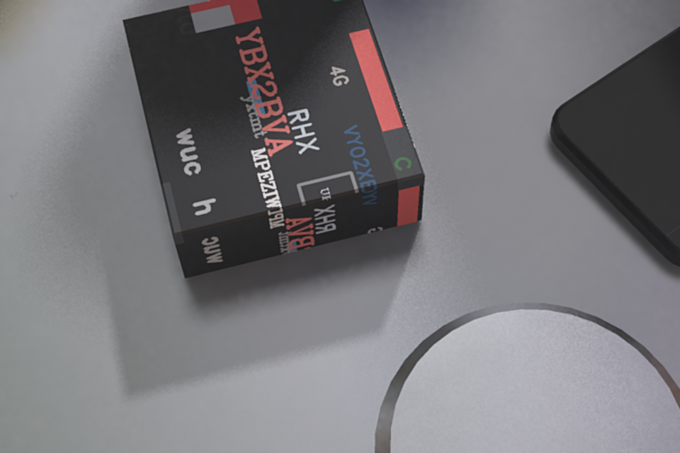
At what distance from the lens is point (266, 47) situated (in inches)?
15.43

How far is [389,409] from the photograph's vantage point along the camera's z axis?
328 mm

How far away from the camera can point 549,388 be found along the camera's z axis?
0.329 meters

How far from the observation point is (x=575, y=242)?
389 mm

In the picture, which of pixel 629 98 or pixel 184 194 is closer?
pixel 184 194

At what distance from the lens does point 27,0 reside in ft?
1.442

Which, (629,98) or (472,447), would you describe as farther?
(629,98)

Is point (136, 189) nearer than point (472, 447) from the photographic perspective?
No

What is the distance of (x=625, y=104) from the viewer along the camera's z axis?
0.404m

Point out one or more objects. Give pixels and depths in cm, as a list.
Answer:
- box (272, 127): 37.7 cm

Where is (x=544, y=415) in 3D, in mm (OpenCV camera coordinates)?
(53, 49, 325)

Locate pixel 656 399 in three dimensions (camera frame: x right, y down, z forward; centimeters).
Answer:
(8.3, 4.5, 32.7)

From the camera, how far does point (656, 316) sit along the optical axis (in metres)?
0.376

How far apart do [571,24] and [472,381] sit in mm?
156

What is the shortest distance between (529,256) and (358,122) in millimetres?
68

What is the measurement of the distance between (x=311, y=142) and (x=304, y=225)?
0.082 ft

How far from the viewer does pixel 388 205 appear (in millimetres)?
379

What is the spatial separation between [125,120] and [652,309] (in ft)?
0.591
